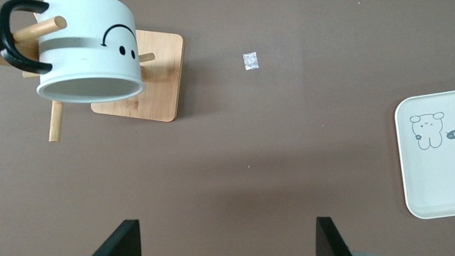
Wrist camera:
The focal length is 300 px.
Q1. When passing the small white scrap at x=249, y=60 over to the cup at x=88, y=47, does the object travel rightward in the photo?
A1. no

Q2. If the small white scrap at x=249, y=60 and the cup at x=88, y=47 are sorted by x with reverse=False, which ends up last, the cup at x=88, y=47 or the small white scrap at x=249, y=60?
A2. the small white scrap

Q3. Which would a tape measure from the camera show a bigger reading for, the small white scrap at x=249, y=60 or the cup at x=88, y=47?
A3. the small white scrap

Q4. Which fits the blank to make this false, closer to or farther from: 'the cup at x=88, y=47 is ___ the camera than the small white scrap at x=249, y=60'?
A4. farther from

